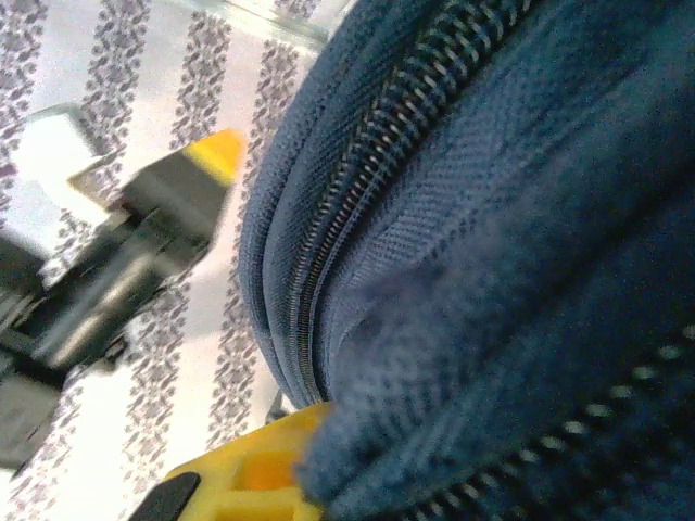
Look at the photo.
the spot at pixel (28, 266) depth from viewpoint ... 27.3 cm
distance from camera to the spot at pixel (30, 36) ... 63.7 cm
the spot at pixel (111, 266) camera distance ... 28.2 cm
